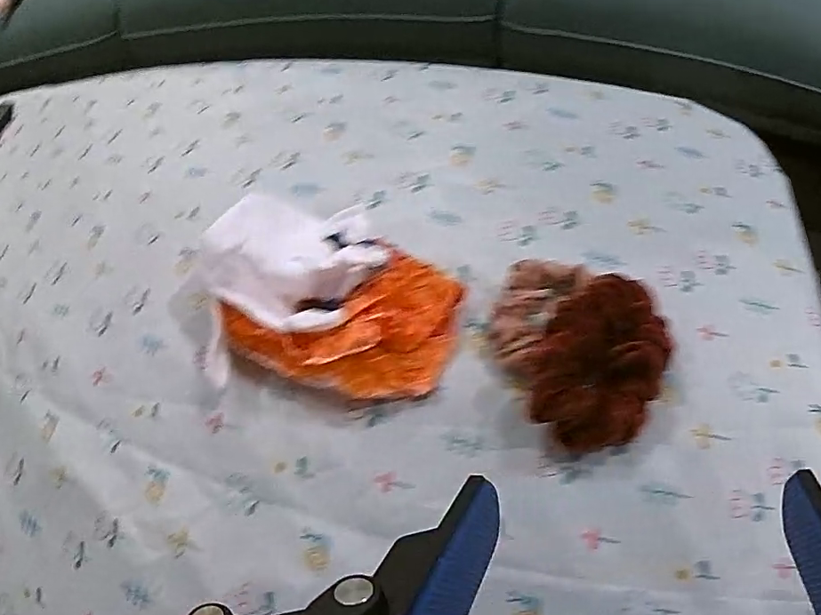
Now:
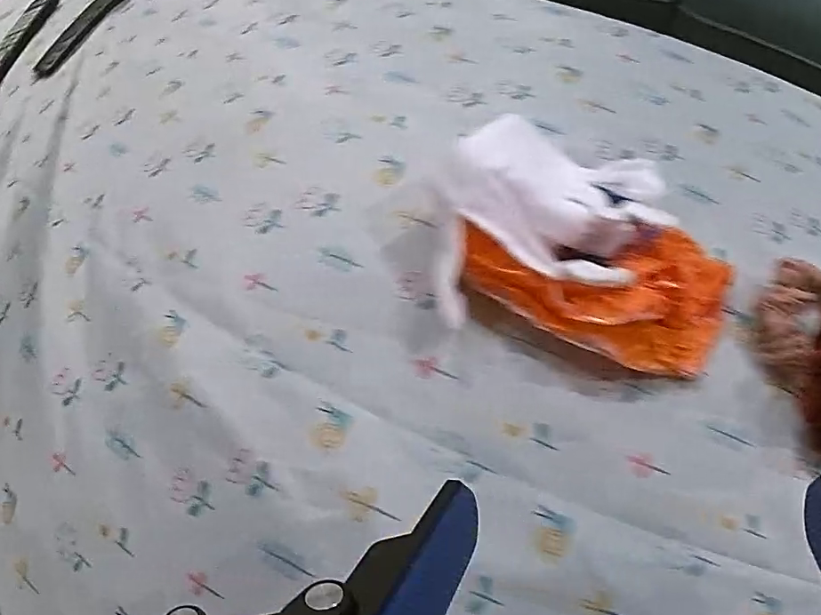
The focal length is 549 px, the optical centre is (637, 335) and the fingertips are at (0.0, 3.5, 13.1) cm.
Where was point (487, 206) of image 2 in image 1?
[231, 280]
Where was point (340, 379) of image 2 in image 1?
[159, 444]
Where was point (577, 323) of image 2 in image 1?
[307, 367]
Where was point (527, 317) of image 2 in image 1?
[276, 368]
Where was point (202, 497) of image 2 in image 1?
[81, 554]
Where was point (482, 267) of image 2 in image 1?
[239, 333]
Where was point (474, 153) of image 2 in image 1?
[214, 238]
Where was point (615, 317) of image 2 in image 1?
[333, 355]
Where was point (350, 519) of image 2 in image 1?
[174, 556]
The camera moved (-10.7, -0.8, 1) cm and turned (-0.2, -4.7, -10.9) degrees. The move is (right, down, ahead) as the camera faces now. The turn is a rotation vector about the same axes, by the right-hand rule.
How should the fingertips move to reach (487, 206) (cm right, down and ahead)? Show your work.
In image 1: (231, 280)
Lens distortion: too large to triangulate
Estimated depth ≈ 21.4 cm
Right of the camera ≈ -6.1 cm
Down from the camera ≈ -5.3 cm
Offset = (right, down, depth) - fingertips = (-6.1, -5.3, 21.4) - (0.0, 3.5, 13.1) = (-6.1, -8.8, 8.3) cm
Between the fingers? no
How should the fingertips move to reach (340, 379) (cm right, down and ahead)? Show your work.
In image 1: (159, 444)
Lens distortion: too large to triangulate
Estimated depth ≈ 20.1 cm
Right of the camera ≈ -12.2 cm
Down from the camera ≈ 1.8 cm
Offset = (right, down, depth) - fingertips = (-12.2, 1.8, 20.1) - (0.0, 3.5, 13.1) = (-12.2, -1.7, 7.0) cm
Between the fingers? no
